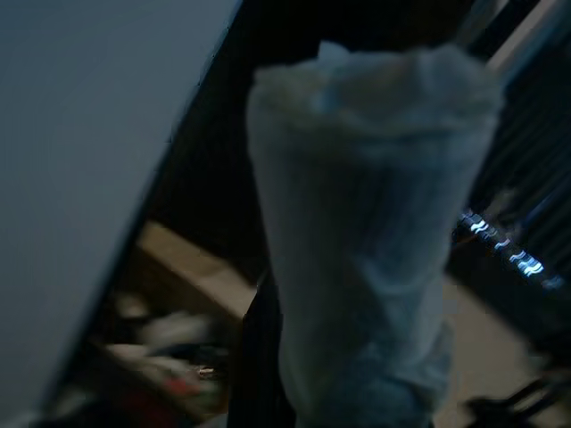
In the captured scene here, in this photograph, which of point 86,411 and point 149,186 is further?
point 86,411

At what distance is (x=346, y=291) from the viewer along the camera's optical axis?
2.44 inches

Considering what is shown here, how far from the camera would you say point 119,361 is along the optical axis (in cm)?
79.1

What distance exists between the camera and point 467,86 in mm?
74

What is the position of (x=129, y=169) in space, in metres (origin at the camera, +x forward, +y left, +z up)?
(0.386, 0.166, 0.047)

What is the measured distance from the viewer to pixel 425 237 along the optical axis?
60mm

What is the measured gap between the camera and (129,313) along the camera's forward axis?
93.5 cm

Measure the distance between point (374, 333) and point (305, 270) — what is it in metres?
0.016

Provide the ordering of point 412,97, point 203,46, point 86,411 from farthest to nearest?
point 86,411 > point 203,46 > point 412,97

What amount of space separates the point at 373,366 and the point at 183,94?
0.353 meters

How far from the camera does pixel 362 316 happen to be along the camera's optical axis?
0.062 metres

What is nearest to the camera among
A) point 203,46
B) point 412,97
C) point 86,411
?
point 412,97

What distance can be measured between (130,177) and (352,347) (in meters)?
0.382

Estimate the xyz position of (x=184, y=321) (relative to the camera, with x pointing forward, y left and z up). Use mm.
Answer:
(961, 270, -284)

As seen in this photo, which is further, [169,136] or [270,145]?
[169,136]

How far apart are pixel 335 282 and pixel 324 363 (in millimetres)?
18

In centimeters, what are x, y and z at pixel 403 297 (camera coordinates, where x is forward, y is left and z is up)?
(6.1, -2.0, -1.4)

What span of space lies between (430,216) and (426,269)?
11 mm

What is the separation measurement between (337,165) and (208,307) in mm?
939

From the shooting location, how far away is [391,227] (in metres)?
0.066

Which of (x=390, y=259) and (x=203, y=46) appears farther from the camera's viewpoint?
(x=203, y=46)

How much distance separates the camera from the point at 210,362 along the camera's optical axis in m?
0.888

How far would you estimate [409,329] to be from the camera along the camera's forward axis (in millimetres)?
64
